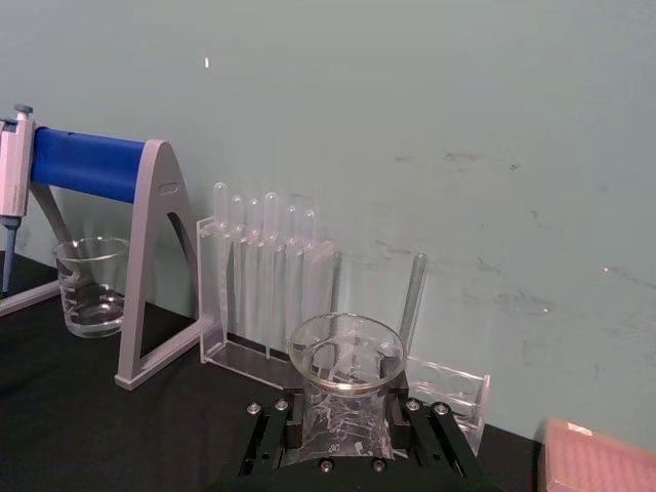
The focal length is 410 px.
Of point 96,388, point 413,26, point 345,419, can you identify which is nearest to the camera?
point 345,419

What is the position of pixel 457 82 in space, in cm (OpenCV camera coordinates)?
(11.8, -14.7, 36.0)

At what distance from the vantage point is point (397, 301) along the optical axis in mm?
447

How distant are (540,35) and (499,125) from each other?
7.4 cm

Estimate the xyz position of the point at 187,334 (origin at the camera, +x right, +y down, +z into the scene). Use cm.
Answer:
(-18.5, 11.9, 53.9)

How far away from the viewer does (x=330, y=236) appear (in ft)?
1.513

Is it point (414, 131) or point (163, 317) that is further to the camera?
point (163, 317)

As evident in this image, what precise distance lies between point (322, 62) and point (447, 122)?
14.2 centimetres

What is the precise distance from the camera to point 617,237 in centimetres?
34.0

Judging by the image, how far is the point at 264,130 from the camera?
460 millimetres

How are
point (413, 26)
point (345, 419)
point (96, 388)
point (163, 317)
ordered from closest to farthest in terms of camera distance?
point (345, 419) → point (413, 26) → point (96, 388) → point (163, 317)

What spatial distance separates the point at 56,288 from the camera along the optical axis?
640 millimetres

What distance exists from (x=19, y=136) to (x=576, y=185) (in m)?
0.606

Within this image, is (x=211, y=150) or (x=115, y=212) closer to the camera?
(x=211, y=150)

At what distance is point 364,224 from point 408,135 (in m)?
0.104

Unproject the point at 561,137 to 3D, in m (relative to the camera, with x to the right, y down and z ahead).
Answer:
(0.198, -0.091, 0.337)

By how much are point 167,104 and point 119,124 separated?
0.100 metres

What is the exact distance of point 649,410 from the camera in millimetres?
368

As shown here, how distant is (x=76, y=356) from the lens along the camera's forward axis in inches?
19.69

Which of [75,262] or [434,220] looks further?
[75,262]

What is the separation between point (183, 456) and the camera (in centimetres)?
37.4

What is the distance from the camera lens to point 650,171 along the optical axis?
1.042 feet

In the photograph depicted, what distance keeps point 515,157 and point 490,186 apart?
1.27 inches
